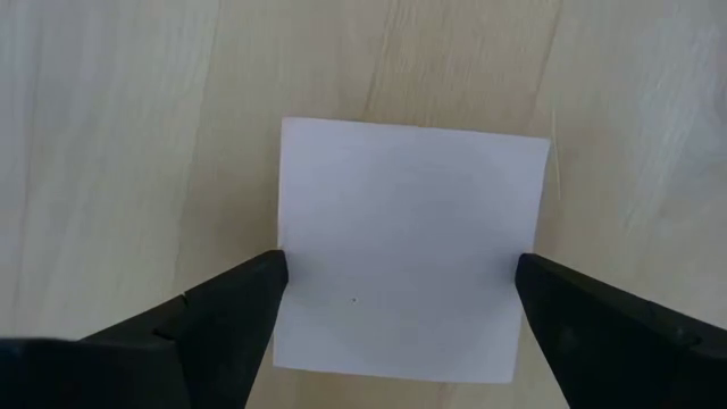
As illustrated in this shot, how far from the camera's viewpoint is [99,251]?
0.379ft

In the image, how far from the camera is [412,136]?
0.098 m

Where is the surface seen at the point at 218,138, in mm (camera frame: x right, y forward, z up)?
(-44, 109, 21)

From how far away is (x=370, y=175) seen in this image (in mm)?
100

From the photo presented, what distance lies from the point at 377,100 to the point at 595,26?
0.213 feet

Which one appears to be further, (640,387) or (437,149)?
(437,149)

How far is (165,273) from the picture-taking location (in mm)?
117

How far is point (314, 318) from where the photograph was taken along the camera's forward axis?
0.108 meters

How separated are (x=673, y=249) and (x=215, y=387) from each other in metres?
0.135

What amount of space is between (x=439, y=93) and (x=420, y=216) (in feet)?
0.119

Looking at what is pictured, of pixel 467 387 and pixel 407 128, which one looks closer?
pixel 407 128

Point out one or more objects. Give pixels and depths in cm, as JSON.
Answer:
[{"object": "pink square notepad", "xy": [410, 238], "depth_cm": 10.3}]

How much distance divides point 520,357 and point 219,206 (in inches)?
4.30

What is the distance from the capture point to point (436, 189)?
0.328ft

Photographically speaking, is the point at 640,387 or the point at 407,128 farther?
the point at 407,128

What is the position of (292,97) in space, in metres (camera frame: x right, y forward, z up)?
(-0.022, 0.107, 0.032)

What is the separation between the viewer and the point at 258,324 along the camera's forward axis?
87 mm

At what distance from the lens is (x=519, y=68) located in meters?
0.105
